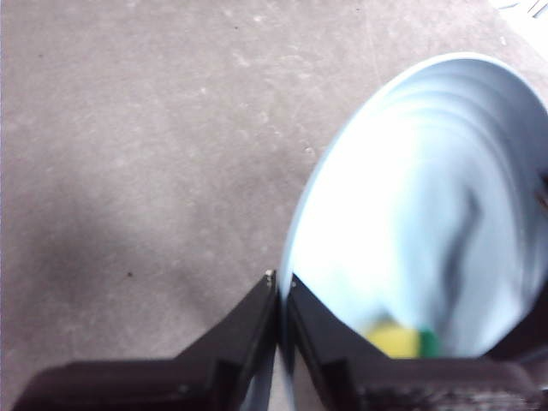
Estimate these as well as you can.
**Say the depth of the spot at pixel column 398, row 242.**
Approx. 16.6 cm

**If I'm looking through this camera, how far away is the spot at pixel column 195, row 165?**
Approx. 37.9 cm

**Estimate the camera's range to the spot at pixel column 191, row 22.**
Approx. 48.1 cm

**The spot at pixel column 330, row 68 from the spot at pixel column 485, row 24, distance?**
Approx. 43.7 cm

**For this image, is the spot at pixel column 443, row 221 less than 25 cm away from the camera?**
Yes

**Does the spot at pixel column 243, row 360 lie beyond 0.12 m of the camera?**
No

